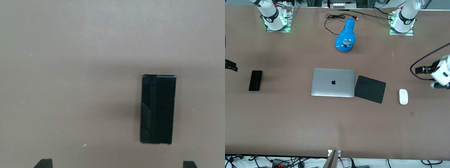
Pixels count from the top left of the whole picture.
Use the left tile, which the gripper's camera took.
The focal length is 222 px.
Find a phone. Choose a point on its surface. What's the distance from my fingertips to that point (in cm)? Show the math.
Where the fingertips would meet: pixel (119, 165), depth ≈ 16.4 cm
Phone: pixel (158, 110), depth ≈ 47.5 cm
Ahead = object depth - fingertip depth = 47.5 - 16.4 = 31.1 cm
Right of the fingertips ≈ 6.2 cm
Down from the fingertips ≈ -0.7 cm
Straight-line distance = sqrt(ahead^2 + right^2 + down^2) = sqrt(31.1^2 + 6.2^2 + (-0.7)^2) = 31.7 cm
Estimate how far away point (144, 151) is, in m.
0.513
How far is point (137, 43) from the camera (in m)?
0.456
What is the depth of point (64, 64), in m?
0.470
